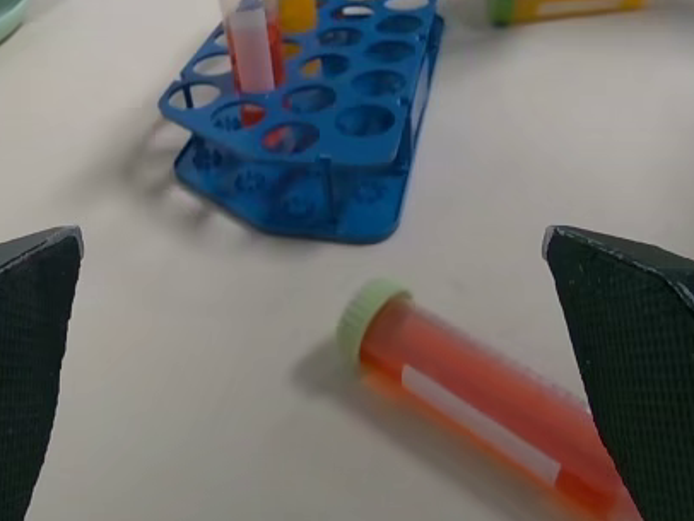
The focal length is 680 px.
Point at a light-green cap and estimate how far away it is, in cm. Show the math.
Location: (378, 291)
Edge pixels: (341, 349), (393, 282)
Apparent size = sqrt((393 - 341)**2 + (349 - 282)**2) = 85 px
Physical size ~ 3.1 cm
Depth = focal length * physical size / apparent size = 680 * 3.1 / 85 = 24.8 cm
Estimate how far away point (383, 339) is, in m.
0.241
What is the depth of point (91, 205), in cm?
37.2
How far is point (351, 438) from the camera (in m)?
0.230
